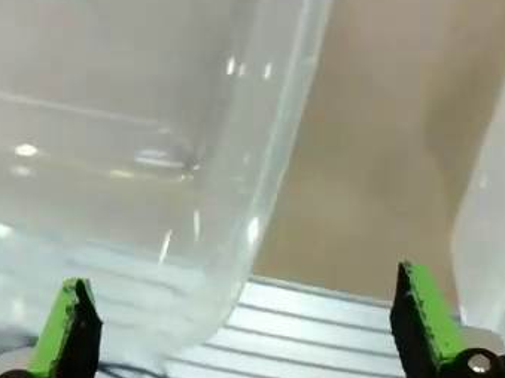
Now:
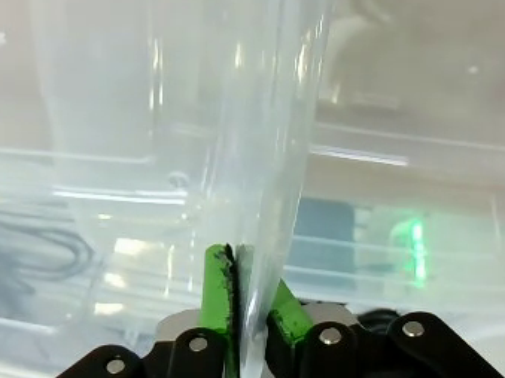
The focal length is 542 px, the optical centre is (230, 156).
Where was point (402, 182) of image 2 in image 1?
out of view
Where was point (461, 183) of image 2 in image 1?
out of view
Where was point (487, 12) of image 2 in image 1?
out of view
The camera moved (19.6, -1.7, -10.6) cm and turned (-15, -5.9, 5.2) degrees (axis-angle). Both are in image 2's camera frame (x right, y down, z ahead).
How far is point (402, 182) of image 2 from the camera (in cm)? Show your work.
Same point in image 1: out of view, so can't triangulate
Estimated depth ≈ 36.6 cm
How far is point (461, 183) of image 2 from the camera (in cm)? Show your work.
Same point in image 1: out of view, so can't triangulate
Estimated depth ≈ 36.0 cm
